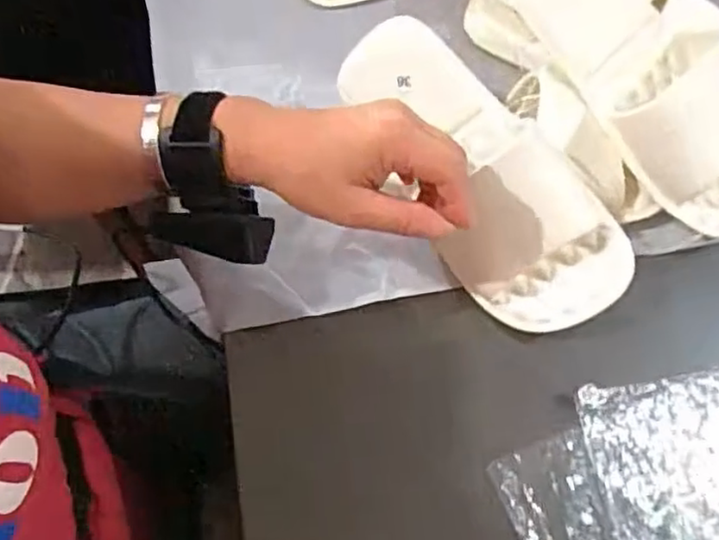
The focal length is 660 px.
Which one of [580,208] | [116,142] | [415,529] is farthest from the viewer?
[415,529]

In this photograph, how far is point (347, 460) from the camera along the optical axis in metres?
0.464

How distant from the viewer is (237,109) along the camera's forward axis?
0.371 m

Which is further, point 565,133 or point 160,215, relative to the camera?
point 565,133

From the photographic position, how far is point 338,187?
1.164ft

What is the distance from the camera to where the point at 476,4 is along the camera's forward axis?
54.4 cm

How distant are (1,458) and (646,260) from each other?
423 mm

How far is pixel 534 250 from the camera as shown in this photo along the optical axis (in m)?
0.418

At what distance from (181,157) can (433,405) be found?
0.231m

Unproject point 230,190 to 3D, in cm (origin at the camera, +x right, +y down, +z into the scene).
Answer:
(-7.4, -4.5, 37.5)

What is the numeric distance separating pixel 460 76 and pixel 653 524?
30.3 cm

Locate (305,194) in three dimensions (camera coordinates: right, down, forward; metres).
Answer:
(-0.030, -0.041, 0.361)

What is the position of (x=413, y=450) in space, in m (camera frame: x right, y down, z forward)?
(0.037, 0.122, 0.452)

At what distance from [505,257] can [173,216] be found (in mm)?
208

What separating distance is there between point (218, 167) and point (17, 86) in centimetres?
12.7

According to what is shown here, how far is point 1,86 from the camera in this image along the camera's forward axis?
0.363 m

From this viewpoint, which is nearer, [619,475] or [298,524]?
[619,475]

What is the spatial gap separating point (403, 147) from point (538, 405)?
0.201 metres

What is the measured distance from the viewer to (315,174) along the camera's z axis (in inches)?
14.00

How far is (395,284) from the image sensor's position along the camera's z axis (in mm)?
453

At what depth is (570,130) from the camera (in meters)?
0.467

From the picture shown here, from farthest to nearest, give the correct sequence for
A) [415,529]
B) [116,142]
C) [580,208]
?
1. [415,529]
2. [580,208]
3. [116,142]

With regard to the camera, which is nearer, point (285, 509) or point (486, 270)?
point (486, 270)
